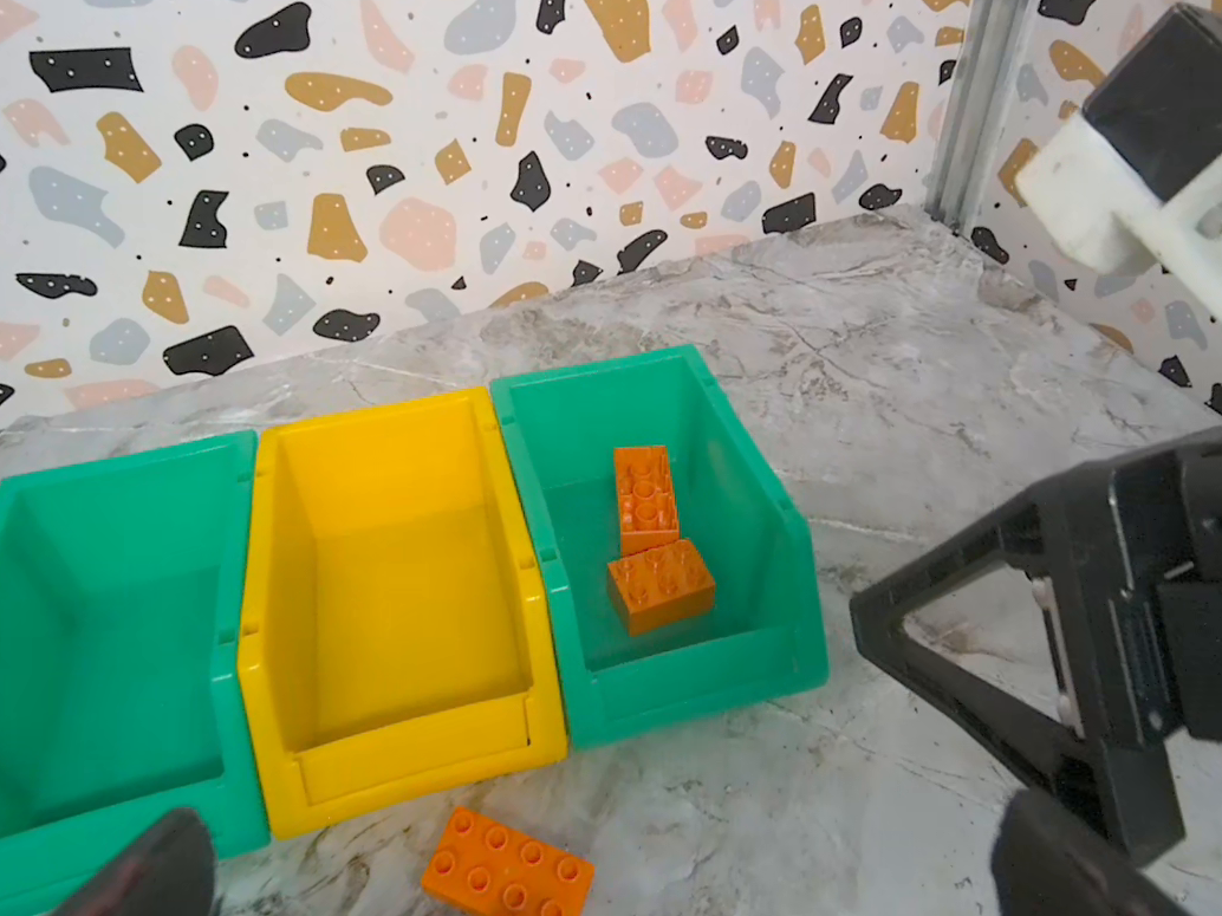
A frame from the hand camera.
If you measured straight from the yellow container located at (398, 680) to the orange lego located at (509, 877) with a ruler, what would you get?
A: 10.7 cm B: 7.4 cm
A
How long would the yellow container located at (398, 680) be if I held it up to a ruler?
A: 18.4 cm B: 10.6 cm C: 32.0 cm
A
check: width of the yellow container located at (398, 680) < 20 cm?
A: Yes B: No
A
